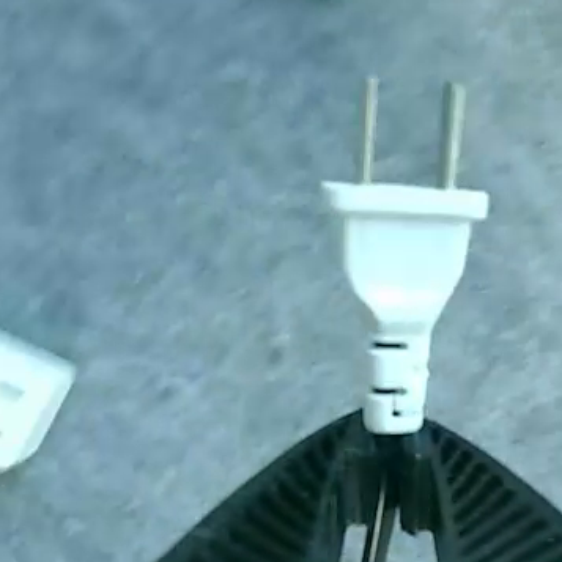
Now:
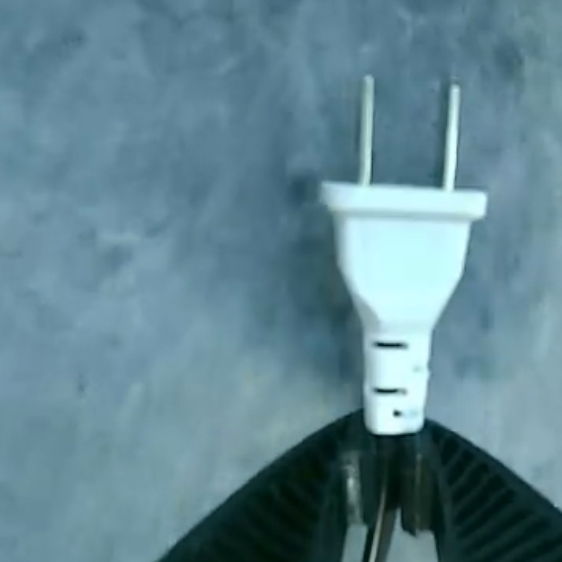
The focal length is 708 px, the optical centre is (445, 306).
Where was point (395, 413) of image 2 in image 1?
moved
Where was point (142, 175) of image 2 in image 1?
[189, 347]
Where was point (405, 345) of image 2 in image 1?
moved
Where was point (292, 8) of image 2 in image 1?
[279, 261]
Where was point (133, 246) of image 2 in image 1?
[178, 387]
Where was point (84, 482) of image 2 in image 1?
[129, 538]
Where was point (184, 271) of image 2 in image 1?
[207, 401]
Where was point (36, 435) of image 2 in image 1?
[103, 506]
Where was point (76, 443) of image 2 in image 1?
[128, 511]
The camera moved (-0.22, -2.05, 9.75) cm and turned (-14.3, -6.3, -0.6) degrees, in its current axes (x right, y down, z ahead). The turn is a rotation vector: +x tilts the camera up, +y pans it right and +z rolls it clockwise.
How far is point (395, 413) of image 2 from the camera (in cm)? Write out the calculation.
Same point in image 1: it moved, so can't triangulate
Depth ≈ 11.8 cm
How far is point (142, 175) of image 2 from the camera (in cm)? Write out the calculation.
Same point in image 1: (189, 347)
Lens distortion: small
Corrected for the turn = (189, 347) rotated by (14.3, 6.3, 0.6) degrees = (271, 168)
Shift in x = 271 − 142 = 129 px
Pixels from centre = 271 − 445 = -174 px
Depth = (focal length × move right − pixels from centre × move ahead) ÷ shift = (708 × (-0.22) − (-174) × 9.75) ÷ 129 = (-155.76 − (-1696.5)) ÷ 129 = 1540.74 ÷ 129 = 11.9 cm
